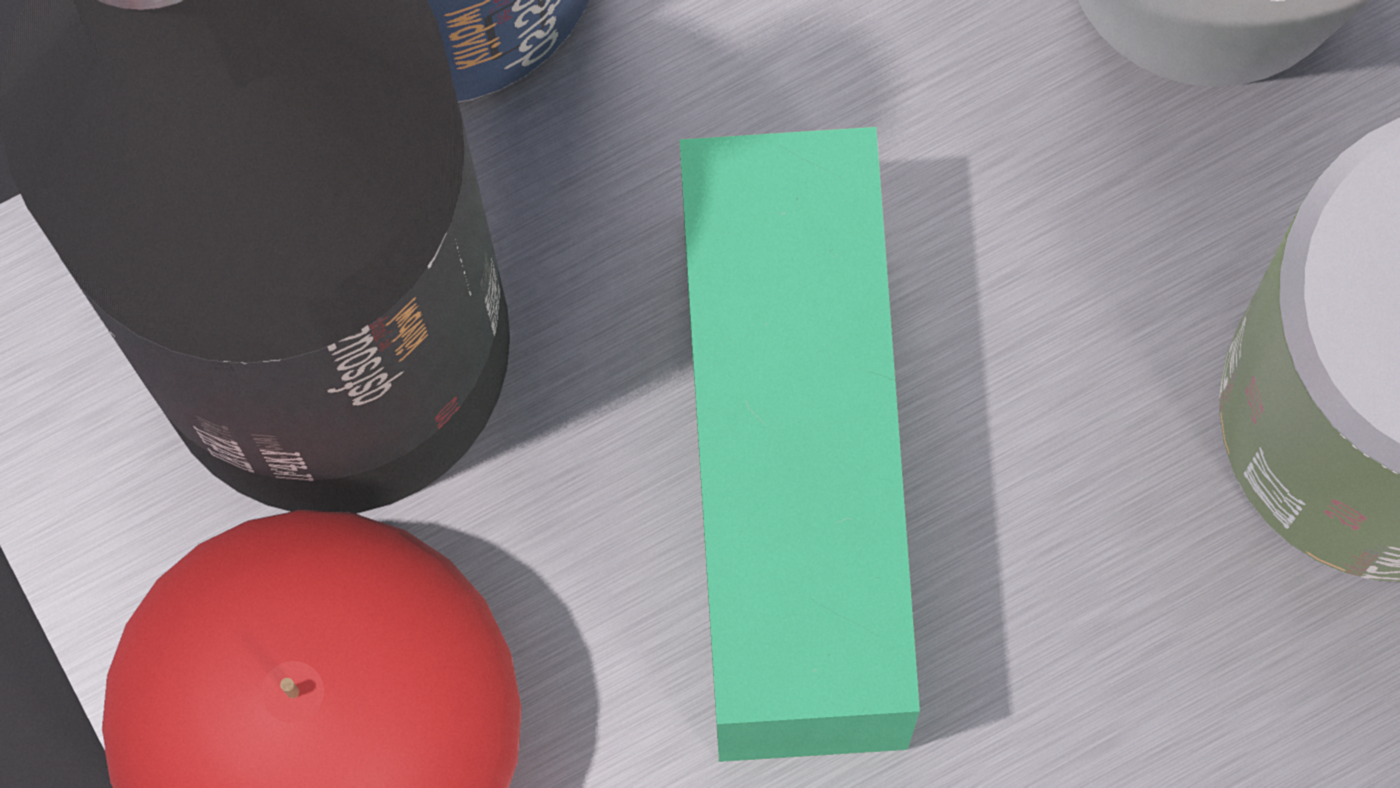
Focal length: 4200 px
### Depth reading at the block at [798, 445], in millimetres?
approximately 822 millimetres

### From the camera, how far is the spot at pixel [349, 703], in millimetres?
approximately 797 millimetres

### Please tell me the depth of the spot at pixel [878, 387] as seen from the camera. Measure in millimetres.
approximately 824 millimetres

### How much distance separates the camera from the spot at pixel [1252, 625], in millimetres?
approximately 874 millimetres

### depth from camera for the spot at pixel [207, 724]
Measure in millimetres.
approximately 798 millimetres

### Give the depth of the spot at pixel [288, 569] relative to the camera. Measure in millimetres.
approximately 808 millimetres

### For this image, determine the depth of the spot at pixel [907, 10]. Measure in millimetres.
approximately 903 millimetres

